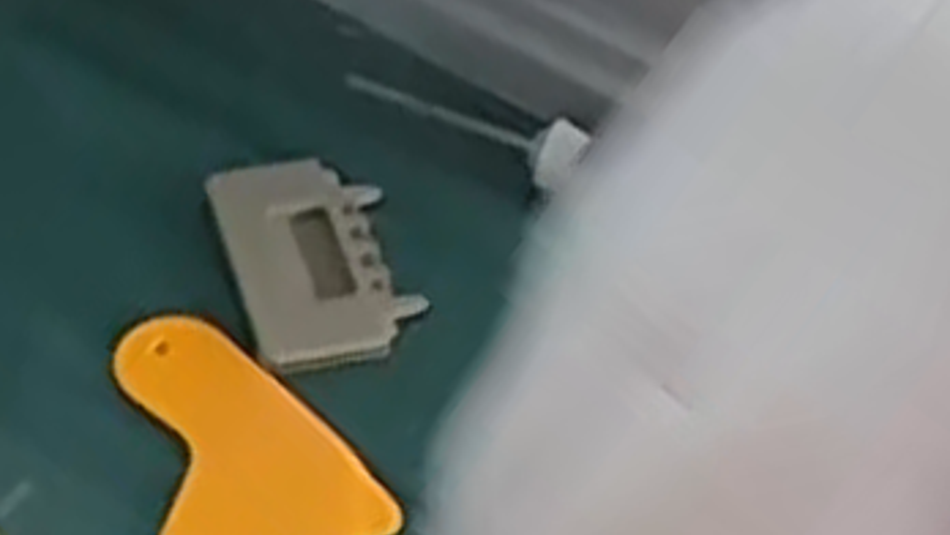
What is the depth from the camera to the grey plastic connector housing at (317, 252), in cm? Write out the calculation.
Edges: (286, 160), (354, 362)
Actual size parallel to the image plane ≈ 6.9 cm
Size in the image = √((354 − 286)² + (362 − 160)²) = 213 px
Focal length ≈ 2050 px
Distance = focal length × actual size / size in the image = 2050 × 6.9 / 213 = 66.4 cm
